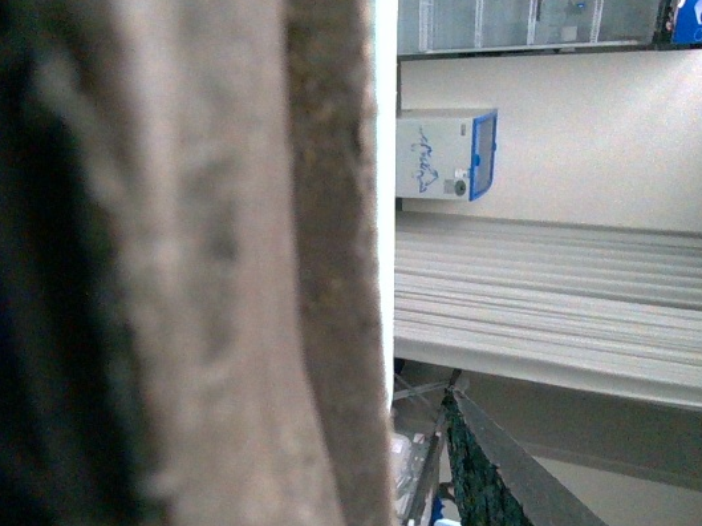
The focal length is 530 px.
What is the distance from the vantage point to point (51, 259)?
61 millimetres

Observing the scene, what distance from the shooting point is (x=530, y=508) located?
0.070m

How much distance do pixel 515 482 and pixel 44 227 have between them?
71 mm

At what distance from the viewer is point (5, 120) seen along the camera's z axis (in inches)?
2.33

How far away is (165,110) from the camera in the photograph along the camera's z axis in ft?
0.209

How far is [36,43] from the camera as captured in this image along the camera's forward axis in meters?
0.059

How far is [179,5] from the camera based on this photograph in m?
0.064

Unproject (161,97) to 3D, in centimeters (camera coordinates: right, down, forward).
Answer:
(-2.3, -2.0, 6.3)

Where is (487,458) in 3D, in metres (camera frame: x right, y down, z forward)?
(0.021, 0.030, 0.080)

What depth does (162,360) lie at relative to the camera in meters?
0.065

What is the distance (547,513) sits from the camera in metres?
0.069

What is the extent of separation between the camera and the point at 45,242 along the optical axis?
0.201 feet

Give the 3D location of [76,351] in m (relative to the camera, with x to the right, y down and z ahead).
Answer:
(-0.034, 0.011, 0.063)
